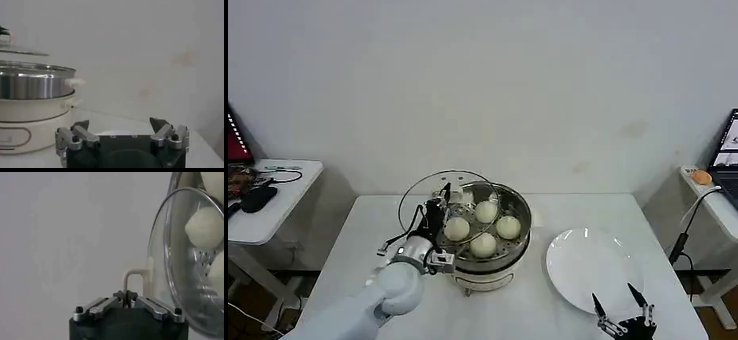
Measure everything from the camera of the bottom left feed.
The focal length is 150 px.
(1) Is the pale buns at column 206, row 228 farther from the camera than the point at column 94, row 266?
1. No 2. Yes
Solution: 1
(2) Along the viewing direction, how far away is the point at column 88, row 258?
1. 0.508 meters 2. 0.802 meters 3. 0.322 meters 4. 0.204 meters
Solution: 1
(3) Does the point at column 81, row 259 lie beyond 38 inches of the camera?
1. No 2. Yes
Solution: 1
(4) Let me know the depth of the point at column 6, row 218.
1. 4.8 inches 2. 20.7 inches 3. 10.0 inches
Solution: 2
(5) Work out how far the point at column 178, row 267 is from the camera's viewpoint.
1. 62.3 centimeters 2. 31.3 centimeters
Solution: 2
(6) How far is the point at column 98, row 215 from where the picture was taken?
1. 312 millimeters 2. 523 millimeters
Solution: 2
